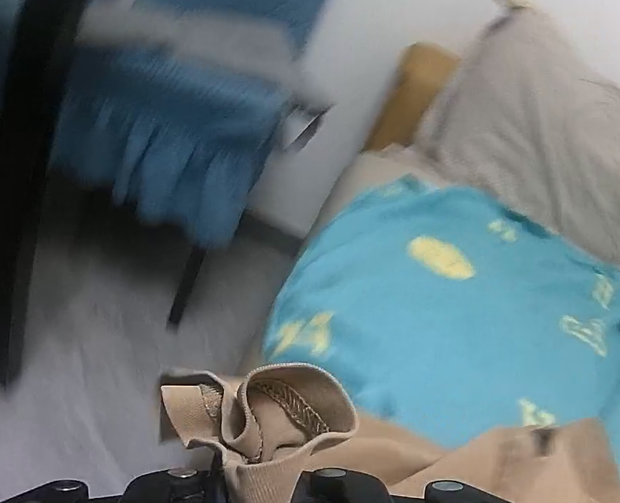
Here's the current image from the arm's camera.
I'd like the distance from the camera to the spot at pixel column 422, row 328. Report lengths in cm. 38.6 cm
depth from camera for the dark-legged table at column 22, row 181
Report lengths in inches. 19.1 in
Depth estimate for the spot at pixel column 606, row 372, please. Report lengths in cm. 45.3 cm
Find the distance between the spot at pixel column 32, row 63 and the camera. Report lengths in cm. 42.2 cm
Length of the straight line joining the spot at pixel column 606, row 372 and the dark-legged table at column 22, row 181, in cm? 61.2 cm
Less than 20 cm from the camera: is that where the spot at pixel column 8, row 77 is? no
